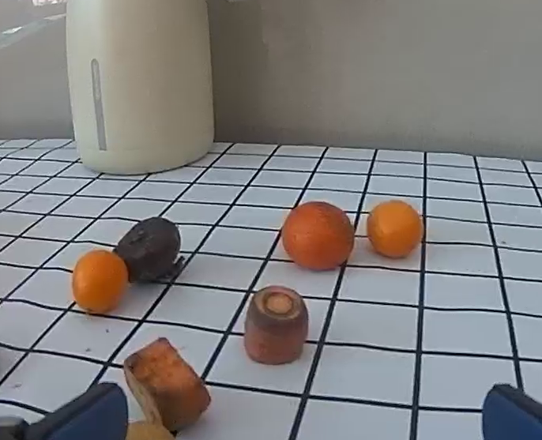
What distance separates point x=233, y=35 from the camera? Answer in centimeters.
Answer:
58.2 centimeters.
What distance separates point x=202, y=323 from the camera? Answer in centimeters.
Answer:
30.1 centimeters.
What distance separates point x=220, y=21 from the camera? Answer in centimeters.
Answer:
57.9 centimeters.
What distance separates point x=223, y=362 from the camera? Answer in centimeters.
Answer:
27.0 centimeters.
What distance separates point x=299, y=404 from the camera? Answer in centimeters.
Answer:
24.1 centimeters.
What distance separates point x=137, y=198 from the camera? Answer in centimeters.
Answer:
46.8 centimeters.
